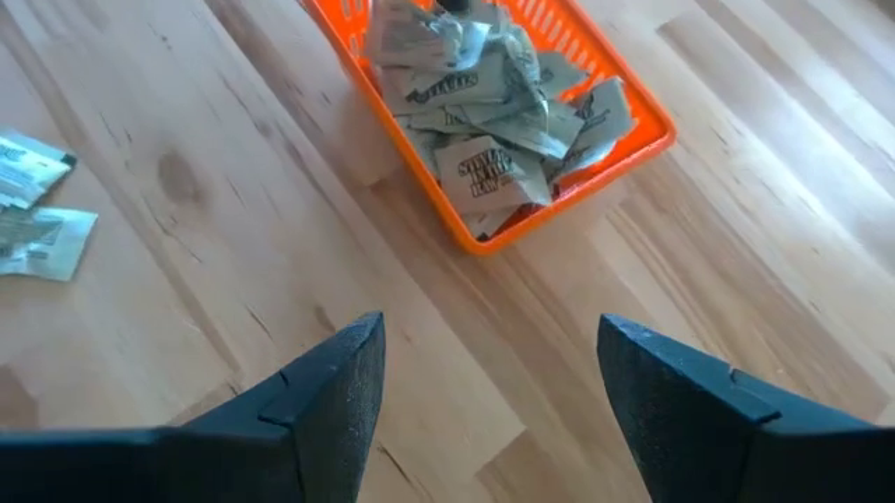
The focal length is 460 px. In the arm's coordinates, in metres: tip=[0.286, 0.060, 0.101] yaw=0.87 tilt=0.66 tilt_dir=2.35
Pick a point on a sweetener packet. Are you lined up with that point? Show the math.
Sweetener packet: pixel (490, 183)
Where the gripper would land if it went straight down: (459, 362)
Offset right in the picture ~ 0.012 m
Offset up in the picture ~ 0.079 m
Picture right, in the arm's axes = (cos(yaw), sin(yaw)) = (cos(0.87), sin(0.87)) = (0.645, 0.764)
Picture up, in the arm's axes = (-sin(yaw), cos(yaw)) = (-0.764, 0.645)
Move = offset right * picture right + offset up * picture up = 0.012 * (0.645, 0.764) + 0.079 * (-0.764, 0.645) = (-0.053, 0.060) m
Target = tip + move = (0.286, 0.060) + (-0.053, 0.060) = (0.233, 0.120) m
Length of the move = sqrt((-0.053)**2 + 0.060**2) = 0.080 m
Lined up (within 0.02 m)? 0.080 >= 0.02, so no
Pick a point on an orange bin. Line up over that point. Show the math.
Orange bin: pixel (561, 28)
Where the gripper would land if it went straight down: (459, 362)
Offset right in the picture ~ 0.048 m
Offset up in the picture ~ 0.159 m
Picture right, in the arm's axes = (cos(yaw), sin(yaw)) = (cos(0.87), sin(0.87)) = (0.645, 0.764)
Picture up, in the arm's axes = (-sin(yaw), cos(yaw)) = (-0.764, 0.645)
Move = offset right * picture right + offset up * picture up = 0.048 * (0.645, 0.764) + 0.159 * (-0.764, 0.645) = (-0.091, 0.139) m
Target = tip + move = (0.286, 0.060) + (-0.091, 0.139) = (0.195, 0.199) m
Length of the move = sqrt((-0.091)**2 + 0.139**2) = 0.166 m
Already lined up (within 0.02 m)? 0.166 >= 0.02, so no
